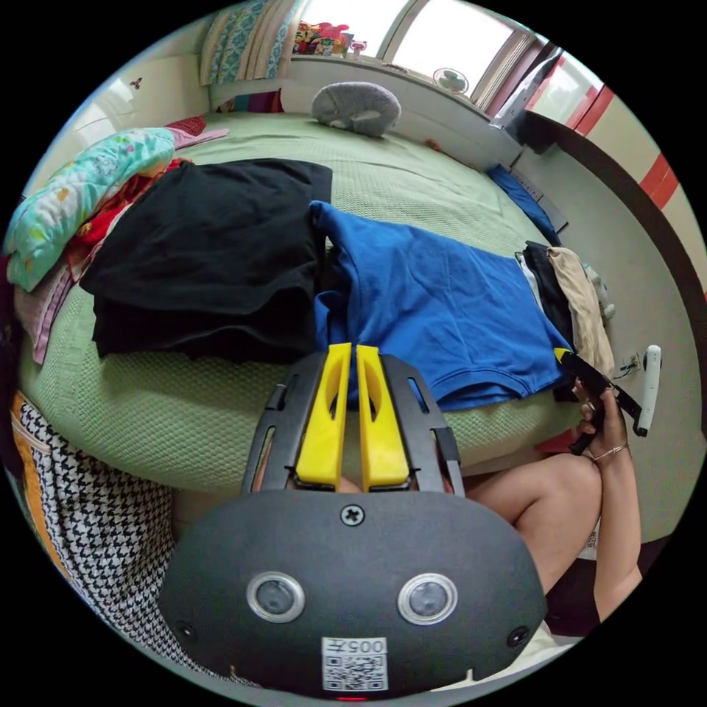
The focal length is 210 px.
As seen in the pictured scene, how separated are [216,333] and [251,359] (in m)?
0.06

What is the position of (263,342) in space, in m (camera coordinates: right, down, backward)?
(-0.091, -0.018, -0.190)

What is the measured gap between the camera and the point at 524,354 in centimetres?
35.7

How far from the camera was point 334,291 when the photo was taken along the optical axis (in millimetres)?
262

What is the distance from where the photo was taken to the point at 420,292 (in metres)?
0.33

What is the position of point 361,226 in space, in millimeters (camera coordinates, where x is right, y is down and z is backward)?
(10, -214, -289)

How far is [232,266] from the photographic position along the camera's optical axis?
21.2cm

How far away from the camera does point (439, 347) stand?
1.028ft

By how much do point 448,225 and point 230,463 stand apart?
72.1 centimetres

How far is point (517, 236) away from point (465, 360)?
83.4 cm

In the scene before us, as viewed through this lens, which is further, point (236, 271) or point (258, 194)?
point (258, 194)

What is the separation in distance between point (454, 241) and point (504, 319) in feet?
0.70

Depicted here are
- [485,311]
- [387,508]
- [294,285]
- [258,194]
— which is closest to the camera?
[387,508]

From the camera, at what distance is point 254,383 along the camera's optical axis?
0.24 metres

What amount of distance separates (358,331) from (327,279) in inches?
4.13

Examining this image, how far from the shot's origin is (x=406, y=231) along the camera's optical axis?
35.2 centimetres

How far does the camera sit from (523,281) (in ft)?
1.44

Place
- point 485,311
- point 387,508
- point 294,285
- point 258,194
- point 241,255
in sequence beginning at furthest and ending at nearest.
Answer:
point 485,311
point 258,194
point 241,255
point 294,285
point 387,508

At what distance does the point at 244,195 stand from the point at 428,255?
0.35 m

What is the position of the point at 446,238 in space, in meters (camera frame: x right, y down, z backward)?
(0.203, -0.271, -0.388)

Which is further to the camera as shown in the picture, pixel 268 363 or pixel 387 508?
pixel 268 363

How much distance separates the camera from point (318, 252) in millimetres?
261
